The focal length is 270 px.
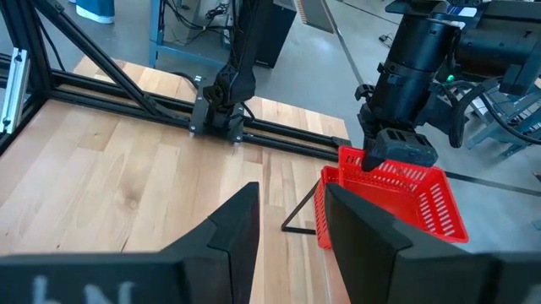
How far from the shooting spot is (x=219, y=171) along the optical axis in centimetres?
59.6

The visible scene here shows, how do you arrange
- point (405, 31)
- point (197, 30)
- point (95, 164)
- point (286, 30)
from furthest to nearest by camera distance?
point (286, 30)
point (197, 30)
point (95, 164)
point (405, 31)

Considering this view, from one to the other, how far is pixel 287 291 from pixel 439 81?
41.0 centimetres

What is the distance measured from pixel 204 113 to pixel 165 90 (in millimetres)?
147

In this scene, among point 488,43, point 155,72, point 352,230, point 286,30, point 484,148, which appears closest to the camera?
point 352,230

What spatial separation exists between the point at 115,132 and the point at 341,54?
322.4cm

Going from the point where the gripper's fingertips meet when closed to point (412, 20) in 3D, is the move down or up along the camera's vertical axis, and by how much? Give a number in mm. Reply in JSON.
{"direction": "up", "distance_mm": 158}

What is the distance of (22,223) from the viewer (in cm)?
41.0

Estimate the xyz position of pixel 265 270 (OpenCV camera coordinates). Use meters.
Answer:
(-0.007, 0.220, 0.494)

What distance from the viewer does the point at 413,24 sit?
0.28 m

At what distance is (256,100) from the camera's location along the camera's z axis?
793 mm

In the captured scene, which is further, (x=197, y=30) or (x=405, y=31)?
(x=197, y=30)

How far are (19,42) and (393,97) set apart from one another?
2.078 ft

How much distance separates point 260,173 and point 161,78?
371 millimetres

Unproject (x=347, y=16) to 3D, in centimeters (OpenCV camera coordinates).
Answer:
(128.2, -218.4, 434.4)

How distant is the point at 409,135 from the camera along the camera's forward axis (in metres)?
0.30

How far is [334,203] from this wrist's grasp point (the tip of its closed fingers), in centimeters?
1.7

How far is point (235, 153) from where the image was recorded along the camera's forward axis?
2.110 feet

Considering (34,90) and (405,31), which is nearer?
(405,31)

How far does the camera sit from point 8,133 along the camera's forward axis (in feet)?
1.61

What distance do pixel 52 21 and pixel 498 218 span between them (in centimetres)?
315.5

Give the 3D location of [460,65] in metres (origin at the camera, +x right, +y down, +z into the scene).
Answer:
(0.194, -0.087, 0.270)

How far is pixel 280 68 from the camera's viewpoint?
260.2 cm

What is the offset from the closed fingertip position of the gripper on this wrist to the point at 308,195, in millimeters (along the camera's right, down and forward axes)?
(59, 58, 358)

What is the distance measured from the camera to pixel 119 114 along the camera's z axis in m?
0.60

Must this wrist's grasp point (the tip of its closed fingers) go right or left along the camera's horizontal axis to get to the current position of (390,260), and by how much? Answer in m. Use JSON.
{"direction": "right", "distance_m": 0.018}
